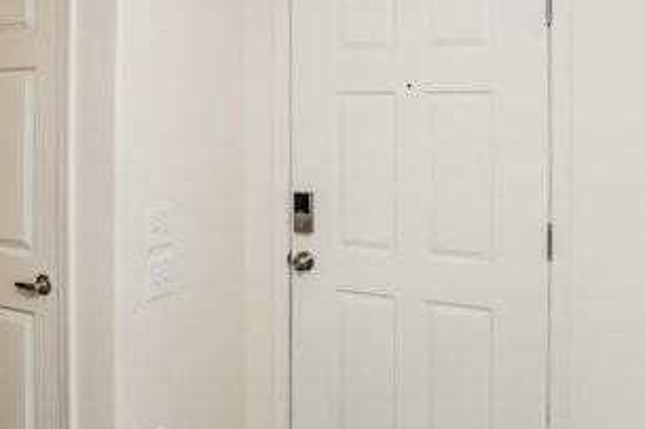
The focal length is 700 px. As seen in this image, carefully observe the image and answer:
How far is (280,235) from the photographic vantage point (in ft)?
8.58

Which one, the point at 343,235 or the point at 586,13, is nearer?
the point at 586,13

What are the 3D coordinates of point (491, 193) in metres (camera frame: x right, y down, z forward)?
(0.54, -0.07, 2.30)

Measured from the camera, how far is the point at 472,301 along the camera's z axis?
236 centimetres

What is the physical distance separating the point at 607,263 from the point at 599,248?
5cm

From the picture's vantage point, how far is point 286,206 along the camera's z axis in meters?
2.60

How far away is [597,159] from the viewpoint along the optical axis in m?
2.17

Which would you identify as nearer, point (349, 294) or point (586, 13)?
point (586, 13)

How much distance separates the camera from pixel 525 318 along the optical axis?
2302mm

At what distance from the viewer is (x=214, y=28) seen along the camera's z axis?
2436mm

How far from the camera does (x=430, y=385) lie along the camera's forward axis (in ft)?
8.04

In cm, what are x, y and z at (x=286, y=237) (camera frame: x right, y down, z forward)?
(-14, 8, 261)

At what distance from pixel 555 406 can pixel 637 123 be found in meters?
0.91

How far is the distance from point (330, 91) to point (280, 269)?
0.69 metres

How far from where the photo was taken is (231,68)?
2.55 metres

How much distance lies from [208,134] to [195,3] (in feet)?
1.48

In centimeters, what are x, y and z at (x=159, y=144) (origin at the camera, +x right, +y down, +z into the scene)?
(-52, -22, 219)

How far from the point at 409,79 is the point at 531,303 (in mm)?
830

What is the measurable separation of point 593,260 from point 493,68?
2.20 ft

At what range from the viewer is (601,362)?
2218 mm
